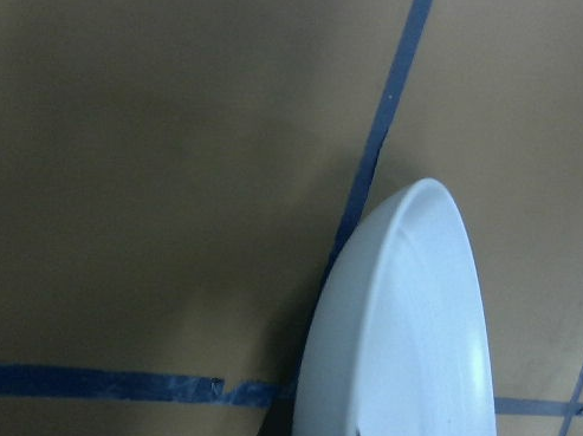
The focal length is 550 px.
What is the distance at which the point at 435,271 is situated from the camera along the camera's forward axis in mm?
242

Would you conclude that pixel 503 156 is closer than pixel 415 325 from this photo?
No

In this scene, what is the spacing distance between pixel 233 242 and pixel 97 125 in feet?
0.204

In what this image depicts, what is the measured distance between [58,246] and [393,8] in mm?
151

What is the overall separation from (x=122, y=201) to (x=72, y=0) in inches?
2.29

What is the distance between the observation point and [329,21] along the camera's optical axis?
7.88 inches

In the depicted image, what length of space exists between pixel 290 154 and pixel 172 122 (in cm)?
4.8

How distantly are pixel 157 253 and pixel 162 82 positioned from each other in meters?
0.055

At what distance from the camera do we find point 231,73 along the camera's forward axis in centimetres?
18.1

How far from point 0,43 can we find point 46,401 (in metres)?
0.106

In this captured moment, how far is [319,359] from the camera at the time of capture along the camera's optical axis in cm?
13.4

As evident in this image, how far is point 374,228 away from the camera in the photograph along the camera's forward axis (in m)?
0.169

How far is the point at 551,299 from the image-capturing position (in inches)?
13.14

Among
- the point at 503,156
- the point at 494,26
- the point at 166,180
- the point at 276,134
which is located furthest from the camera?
the point at 503,156

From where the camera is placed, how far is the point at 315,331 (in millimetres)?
145

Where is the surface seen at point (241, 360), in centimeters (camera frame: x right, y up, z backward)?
(-1.9, -5.5, -20.7)

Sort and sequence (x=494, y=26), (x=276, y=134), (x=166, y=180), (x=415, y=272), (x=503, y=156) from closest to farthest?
(x=166, y=180) < (x=276, y=134) < (x=415, y=272) < (x=494, y=26) < (x=503, y=156)

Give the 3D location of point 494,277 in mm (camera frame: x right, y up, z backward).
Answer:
(107, -31, -294)

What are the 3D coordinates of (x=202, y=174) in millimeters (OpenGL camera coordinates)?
(-30, 15, -182)

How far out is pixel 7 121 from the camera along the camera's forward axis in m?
0.145

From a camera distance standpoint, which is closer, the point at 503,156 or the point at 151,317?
the point at 151,317

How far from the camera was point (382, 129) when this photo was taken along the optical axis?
0.741 ft

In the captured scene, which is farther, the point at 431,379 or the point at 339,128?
the point at 431,379
